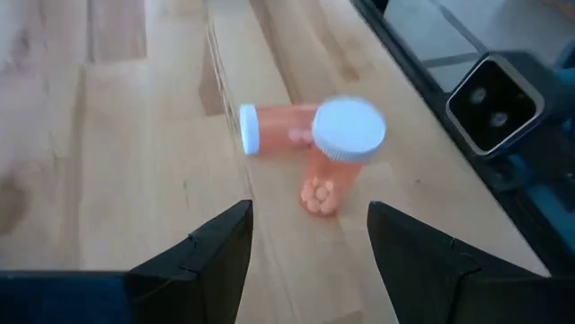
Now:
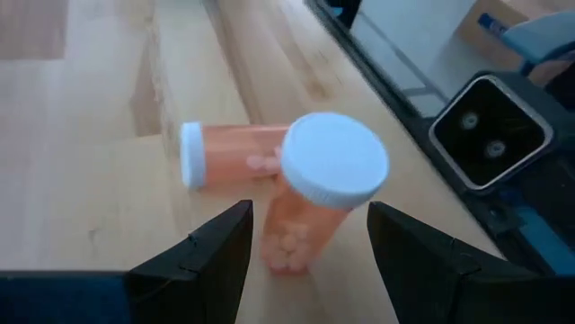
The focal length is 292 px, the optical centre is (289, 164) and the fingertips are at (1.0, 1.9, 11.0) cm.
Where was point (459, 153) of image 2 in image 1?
[469, 124]
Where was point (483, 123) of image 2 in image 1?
[489, 98]
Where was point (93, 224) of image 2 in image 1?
[183, 180]
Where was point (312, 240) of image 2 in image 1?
[337, 190]
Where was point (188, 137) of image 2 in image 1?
[246, 117]
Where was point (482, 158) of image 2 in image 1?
[488, 128]
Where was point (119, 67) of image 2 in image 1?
[187, 61]
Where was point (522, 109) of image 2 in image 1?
[519, 85]
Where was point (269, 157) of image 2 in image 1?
[305, 131]
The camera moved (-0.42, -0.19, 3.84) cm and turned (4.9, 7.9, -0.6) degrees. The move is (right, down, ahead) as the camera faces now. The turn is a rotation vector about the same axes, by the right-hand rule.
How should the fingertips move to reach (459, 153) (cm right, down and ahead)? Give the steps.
Match in image 1: (469, 124)
Lens distortion: small
Without the rotation = (469, 124) rotated by (-4.9, -7.9, 0.6) degrees = (417, 153)
Disparity in x = 417 - 459 = -42 px
Pixels from centre = 417 - 289 = 128 px
Depth = (focal length * move right - pixels from centre * move ahead) / disparity = (292 * (-0.42) - 128 * 3.84) / (-42) = (-122.64 - 491.52) / (-42) = -614.16 / (-42) = 14.6 cm
Right of the camera = (x - centre x) * depth / focal length = (459 - 289) * 14.6 / 292 = 8.5 cm
Down from the camera = (y - centre y) * depth / focal length = (153 - 164) * 14.6 / 292 = -0.5 cm
From the fingertips = (right, down, depth) - fingertips = (8.5, -0.5, 14.6) - (1.0, 1.9, 11.0) = (7.5, -2.4, 3.6) cm
Between the fingers? no
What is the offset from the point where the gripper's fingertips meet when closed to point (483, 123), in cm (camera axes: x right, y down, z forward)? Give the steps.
Match in image 1: (489, 98)
Lens distortion: small
Without the rotation = (489, 98) rotated by (-4.9, -7.9, 0.6) degrees = (433, 130)
Disparity in x = 433 - 483 = -50 px
Pixels from centre = 433 - 289 = 144 px
Depth = (focal length * move right - pixels from centre * move ahead) / disparity = (292 * (-0.42) - 144 * 3.84) / (-50) = (-122.64 - 552.96) / (-50) = -675.6 / (-50) = 13.5 cm
Right of the camera = (x - centre x) * depth / focal length = (483 - 289) * 13.5 / 292 = 9.0 cm
Down from the camera = (y - centre y) * depth / focal length = (123 - 164) * 13.5 / 292 = -1.9 cm
From the fingertips = (right, down, depth) - fingertips = (9.0, -1.9, 13.5) - (1.0, 1.9, 11.0) = (8.0, -3.8, 2.5) cm
Between the fingers? no
